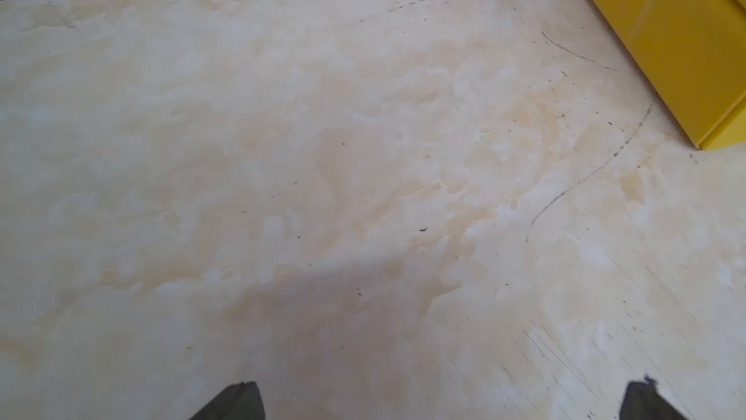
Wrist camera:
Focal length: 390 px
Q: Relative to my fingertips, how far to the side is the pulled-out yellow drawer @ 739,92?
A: My estimate is 17 cm right.
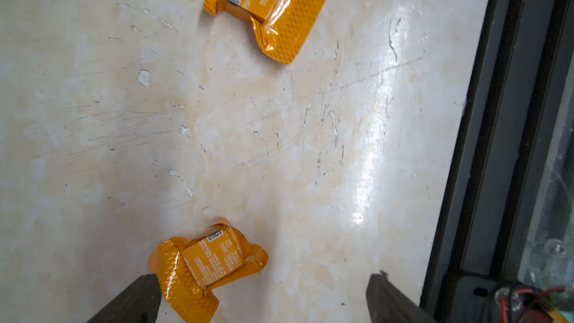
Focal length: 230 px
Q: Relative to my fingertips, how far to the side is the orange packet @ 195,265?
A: My estimate is 5 cm left.
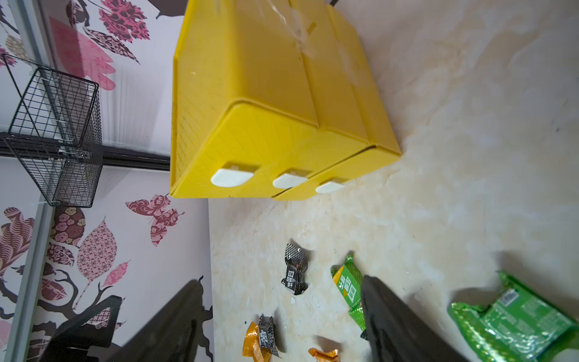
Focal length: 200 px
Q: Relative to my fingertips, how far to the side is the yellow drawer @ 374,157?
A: My estimate is 10 cm right.
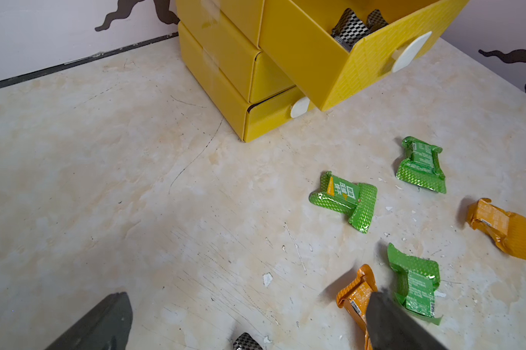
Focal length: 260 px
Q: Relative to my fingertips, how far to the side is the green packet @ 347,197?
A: My estimate is 14 cm right.
